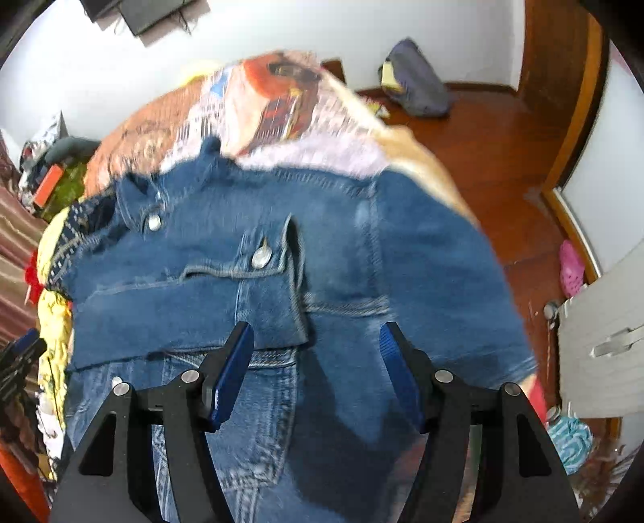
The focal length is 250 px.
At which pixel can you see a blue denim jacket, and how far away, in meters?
[249,289], 0.175 meters

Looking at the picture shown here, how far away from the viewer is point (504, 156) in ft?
2.80

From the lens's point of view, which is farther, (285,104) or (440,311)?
(285,104)

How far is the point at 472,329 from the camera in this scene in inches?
5.96

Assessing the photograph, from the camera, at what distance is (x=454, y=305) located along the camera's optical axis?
0.16 meters

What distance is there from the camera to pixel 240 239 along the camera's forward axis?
210mm

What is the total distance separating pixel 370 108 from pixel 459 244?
4.254ft

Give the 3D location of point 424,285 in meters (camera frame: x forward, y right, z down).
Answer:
(0.165, 0.078, 0.014)

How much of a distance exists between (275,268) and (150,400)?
12.6 cm

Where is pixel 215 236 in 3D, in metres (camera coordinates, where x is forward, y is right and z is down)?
(0.225, -0.096, -0.028)

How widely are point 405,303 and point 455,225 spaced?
0.315 ft

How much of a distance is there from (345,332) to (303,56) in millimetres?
770

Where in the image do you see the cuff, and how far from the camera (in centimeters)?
(266,297), 16.5 centimeters

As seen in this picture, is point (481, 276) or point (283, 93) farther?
point (283, 93)

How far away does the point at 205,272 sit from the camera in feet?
0.66

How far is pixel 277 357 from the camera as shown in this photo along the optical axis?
160 millimetres

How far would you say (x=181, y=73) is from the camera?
928mm

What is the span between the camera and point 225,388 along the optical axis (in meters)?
0.07

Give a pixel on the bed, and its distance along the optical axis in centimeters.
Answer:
(282, 99), 44.1 centimeters

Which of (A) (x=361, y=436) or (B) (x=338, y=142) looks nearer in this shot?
(A) (x=361, y=436)
